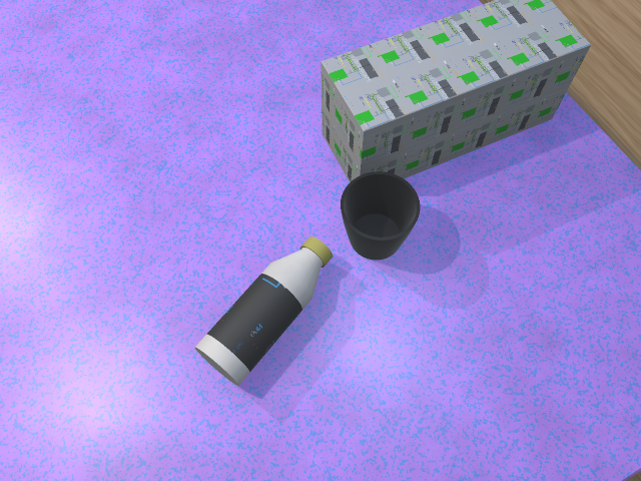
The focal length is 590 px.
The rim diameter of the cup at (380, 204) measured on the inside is 0.069 m.
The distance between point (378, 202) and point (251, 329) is 0.190 m.
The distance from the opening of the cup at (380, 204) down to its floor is 0.060 m.
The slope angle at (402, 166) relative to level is 90 degrees.
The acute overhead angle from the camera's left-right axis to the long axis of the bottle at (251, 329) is 52 degrees.
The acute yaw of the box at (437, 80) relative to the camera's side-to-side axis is 25 degrees.
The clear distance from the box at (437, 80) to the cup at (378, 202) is 0.012 m.
